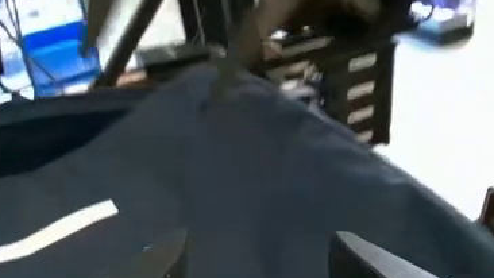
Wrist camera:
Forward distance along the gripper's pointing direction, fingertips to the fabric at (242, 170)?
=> 16.5 centimetres more.
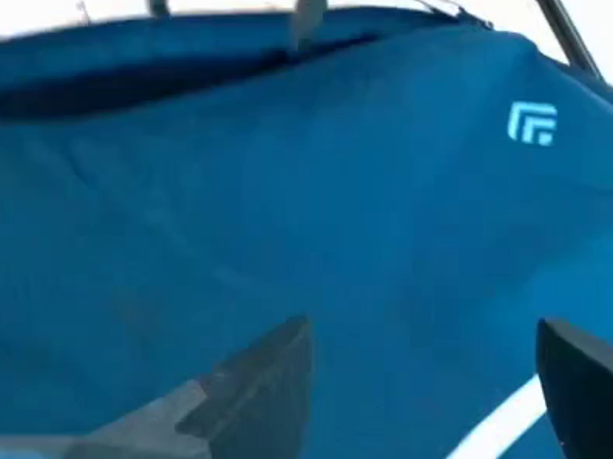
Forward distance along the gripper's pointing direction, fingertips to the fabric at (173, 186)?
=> 10.5 centimetres more.
